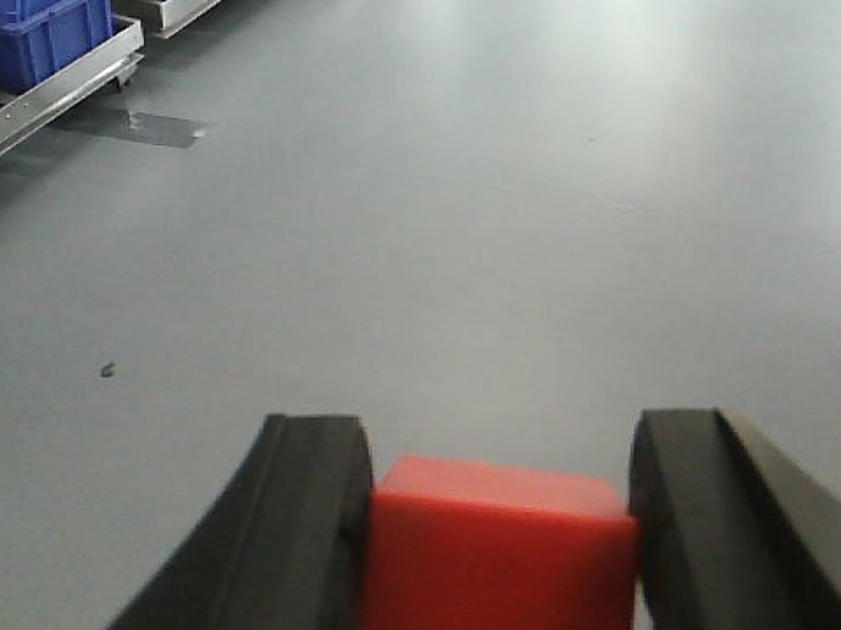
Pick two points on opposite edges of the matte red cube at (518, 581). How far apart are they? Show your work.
Physical span ≈ 3.3 cm
Edge pixels: (367, 568), (633, 591)
Span in the image = √((633 - 367)² + (591 - 568)²) = 267 px
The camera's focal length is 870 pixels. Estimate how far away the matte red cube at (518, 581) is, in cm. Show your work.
Distance = focal length × physical span / span in the image = 870 × 3.3 / 267 = 10.8 cm
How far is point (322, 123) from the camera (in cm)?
226.7
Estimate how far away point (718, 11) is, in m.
2.782
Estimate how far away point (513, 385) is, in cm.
149.0
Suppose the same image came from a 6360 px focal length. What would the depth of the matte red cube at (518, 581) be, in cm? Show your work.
Distance = focal length × physical span / span in the image = 6360 × 3.3 / 267 = 78.6 cm
